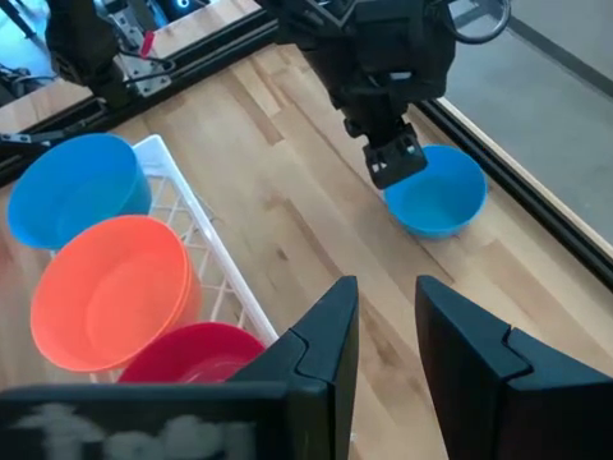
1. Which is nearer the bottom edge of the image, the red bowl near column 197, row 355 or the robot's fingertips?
The red bowl near column 197, row 355.
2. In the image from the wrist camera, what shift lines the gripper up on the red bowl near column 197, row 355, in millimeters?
124 millimetres left, 134 millimetres down.
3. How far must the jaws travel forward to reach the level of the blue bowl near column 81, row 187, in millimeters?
296 millimetres.
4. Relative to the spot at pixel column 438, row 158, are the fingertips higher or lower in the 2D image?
Lower.
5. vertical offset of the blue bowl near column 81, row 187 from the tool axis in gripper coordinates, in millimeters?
49 millimetres down.
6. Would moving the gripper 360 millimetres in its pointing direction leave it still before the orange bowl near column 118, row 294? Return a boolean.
False
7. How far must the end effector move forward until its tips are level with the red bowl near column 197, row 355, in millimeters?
150 millimetres.
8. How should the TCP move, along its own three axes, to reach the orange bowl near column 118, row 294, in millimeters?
209 millimetres left, 118 millimetres down, 207 millimetres forward.
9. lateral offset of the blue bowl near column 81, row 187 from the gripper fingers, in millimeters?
280 millimetres left.
